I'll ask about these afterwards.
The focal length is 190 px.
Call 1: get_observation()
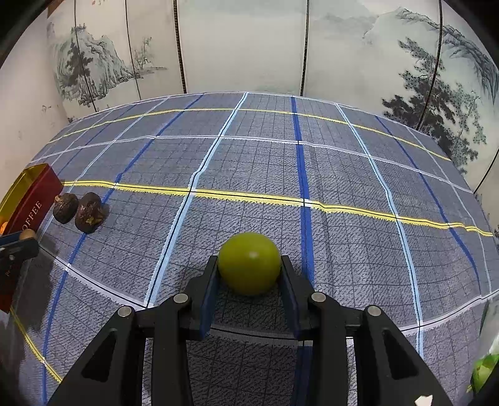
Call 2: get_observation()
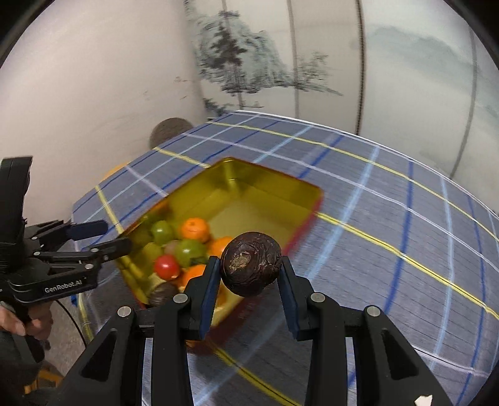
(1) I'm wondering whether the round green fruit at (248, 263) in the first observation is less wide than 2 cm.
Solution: no
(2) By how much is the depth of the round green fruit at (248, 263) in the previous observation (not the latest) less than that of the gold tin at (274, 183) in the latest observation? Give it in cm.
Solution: 18.6
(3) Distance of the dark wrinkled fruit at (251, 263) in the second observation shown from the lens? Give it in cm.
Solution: 10.1
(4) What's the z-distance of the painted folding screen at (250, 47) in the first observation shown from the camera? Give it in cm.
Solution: 51.2
